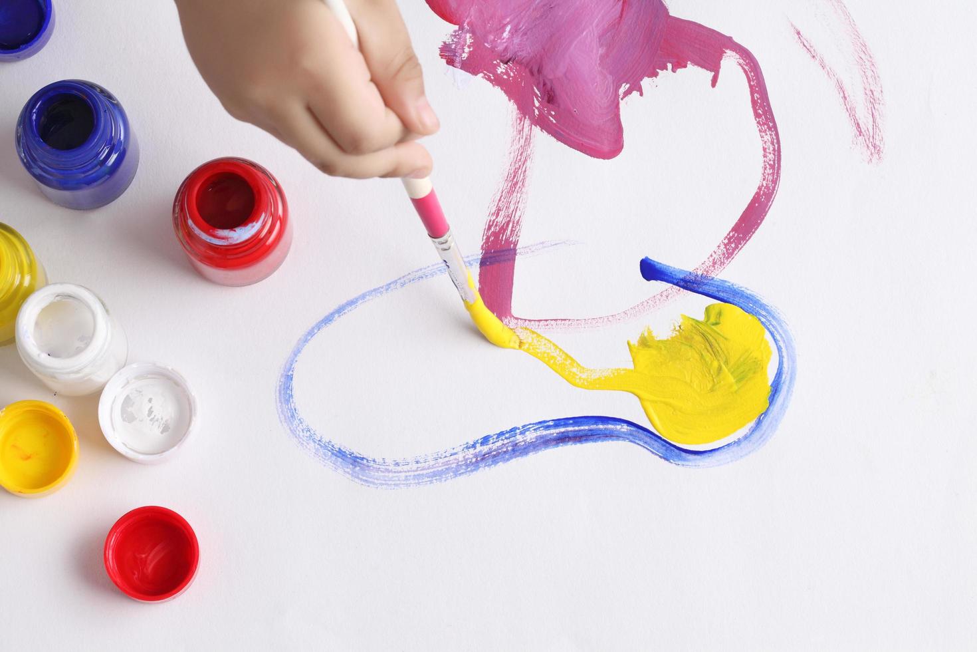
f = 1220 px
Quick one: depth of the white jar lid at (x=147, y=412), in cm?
39.5

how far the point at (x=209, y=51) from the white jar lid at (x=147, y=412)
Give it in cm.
13.6

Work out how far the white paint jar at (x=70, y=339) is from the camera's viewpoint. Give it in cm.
38.1

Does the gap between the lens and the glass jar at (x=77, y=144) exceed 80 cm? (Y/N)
N

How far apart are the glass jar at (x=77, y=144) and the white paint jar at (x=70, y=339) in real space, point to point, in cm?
6.3

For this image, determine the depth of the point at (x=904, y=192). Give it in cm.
41.9

